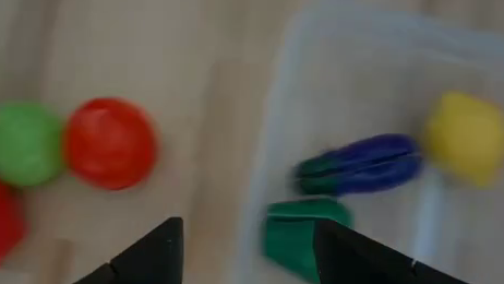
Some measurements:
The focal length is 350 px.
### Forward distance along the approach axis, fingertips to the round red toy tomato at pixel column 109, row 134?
93 millimetres.

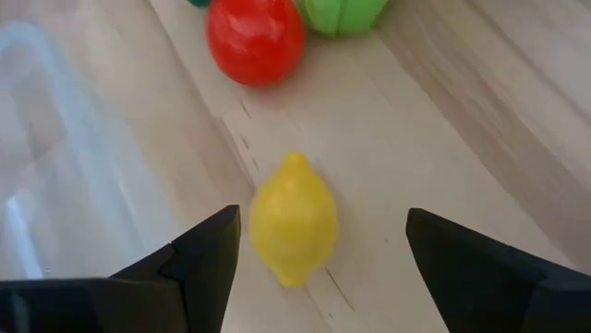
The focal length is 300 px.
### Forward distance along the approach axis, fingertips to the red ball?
69 millimetres.

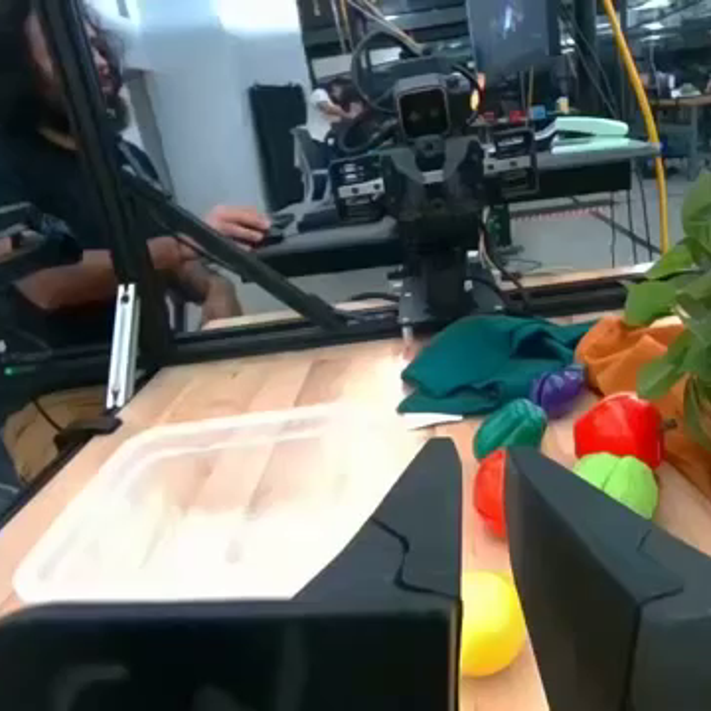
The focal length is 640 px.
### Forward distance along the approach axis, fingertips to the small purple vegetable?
379 millimetres.

